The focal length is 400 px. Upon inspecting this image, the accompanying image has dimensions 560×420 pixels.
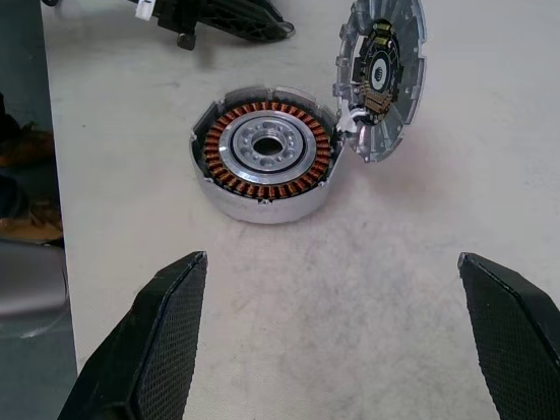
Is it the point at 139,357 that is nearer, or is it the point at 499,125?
the point at 139,357

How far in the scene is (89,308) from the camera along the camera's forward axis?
209mm

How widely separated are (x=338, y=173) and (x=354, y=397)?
134mm

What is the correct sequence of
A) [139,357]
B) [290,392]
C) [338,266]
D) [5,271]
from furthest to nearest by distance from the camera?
[5,271], [338,266], [290,392], [139,357]

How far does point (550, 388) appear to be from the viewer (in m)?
0.07

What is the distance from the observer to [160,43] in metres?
0.34

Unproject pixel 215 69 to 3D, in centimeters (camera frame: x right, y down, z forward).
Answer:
(-5.1, -11.1, 31.9)

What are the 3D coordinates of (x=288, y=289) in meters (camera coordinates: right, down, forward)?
(0.004, 0.043, 0.219)

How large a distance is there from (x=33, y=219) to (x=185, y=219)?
884mm

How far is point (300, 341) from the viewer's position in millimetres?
203

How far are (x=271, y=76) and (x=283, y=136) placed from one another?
9.3 centimetres

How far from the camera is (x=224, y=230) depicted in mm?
238

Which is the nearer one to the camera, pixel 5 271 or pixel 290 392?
pixel 290 392

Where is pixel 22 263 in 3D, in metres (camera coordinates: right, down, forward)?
(-0.248, 0.052, 0.392)

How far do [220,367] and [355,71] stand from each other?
17.2 centimetres

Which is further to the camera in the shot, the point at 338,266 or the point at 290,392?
the point at 338,266

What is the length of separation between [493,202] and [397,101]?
119 millimetres

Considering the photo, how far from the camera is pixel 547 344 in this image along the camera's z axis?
6.9cm

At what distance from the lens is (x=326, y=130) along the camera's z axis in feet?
0.84

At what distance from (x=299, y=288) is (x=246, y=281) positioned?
0.03 metres

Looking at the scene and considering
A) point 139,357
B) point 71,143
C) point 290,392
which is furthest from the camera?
point 71,143

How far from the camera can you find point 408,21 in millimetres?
173

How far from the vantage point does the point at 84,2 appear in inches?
14.49
